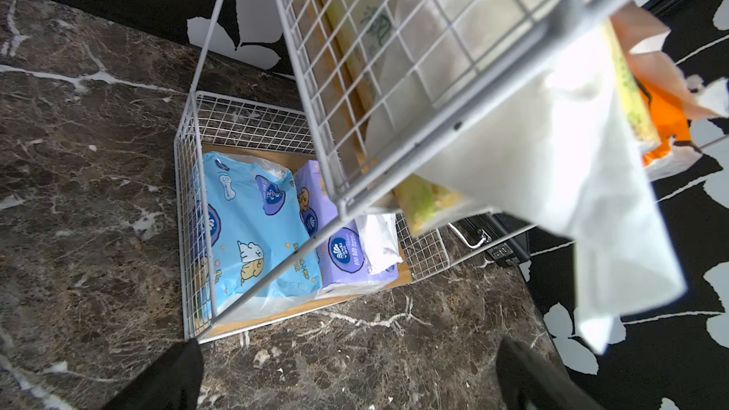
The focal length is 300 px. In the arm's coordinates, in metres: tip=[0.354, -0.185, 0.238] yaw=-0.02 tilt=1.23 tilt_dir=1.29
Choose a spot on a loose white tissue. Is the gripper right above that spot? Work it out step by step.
Loose white tissue: at (602, 188)
Going straight down, the gripper lands at: (193, 406)
Error right in the image ≈ 0.007 m
Error up in the image ≈ 0.018 m
Image right, in the arm's axes = (cos(yaw), sin(yaw)) = (cos(-0.02), sin(-0.02)) = (1.000, -0.020)
Image up, in the arm's axes = (-sin(yaw), cos(yaw)) = (0.020, 1.000)
Move = error right * image right + error up * image up = 0.007 * (1.000, -0.020) + 0.018 * (0.020, 1.000) = (0.007, 0.018) m
Target = tip + move = (0.354, -0.185) + (0.007, 0.018) = (0.361, -0.167) m
Distance to move = sqrt(0.007^2 + 0.018^2) = 0.019 m
Lined up (within 0.02 m)? 0.019 < 0.02, so yes
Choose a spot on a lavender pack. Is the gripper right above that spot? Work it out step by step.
Lavender pack: at (338, 248)
Going straight down, the gripper lands at: (193, 406)
Error right in the image ≈ 0.082 m
Error up in the image ≈ 0.123 m
Image right, in the arm's axes = (cos(yaw), sin(yaw)) = (cos(-0.02), sin(-0.02)) = (1.000, -0.020)
Image up, in the arm's axes = (-sin(yaw), cos(yaw)) = (0.020, 1.000)
Move = error right * image right + error up * image up = 0.082 * (1.000, -0.020) + 0.123 * (0.020, 1.000) = (0.084, 0.121) m
Target = tip + move = (0.354, -0.185) + (0.084, 0.121) = (0.438, -0.064) m
Distance to move = sqrt(0.084^2 + 0.121^2) = 0.147 m
Lined up (within 0.02 m)? 0.147 >= 0.02, so no
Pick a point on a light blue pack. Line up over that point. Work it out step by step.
Light blue pack: at (253, 224)
Going straight down, the gripper lands at: (193, 406)
Error right in the image ≈ -0.003 m
Error up in the image ≈ 0.124 m
Image right, in the arm's axes = (cos(yaw), sin(yaw)) = (cos(-0.02), sin(-0.02)) = (1.000, -0.020)
Image up, in the arm's axes = (-sin(yaw), cos(yaw)) = (0.020, 1.000)
Move = error right * image right + error up * image up = -0.003 * (1.000, -0.020) + 0.124 * (0.020, 1.000) = (-0.001, 0.124) m
Target = tip + move = (0.354, -0.185) + (-0.001, 0.124) = (0.353, -0.061) m
Distance to move = sqrt((-0.001)^2 + 0.124^2) = 0.124 m
Already lined up (within 0.02 m)? 0.124 >= 0.02, so no
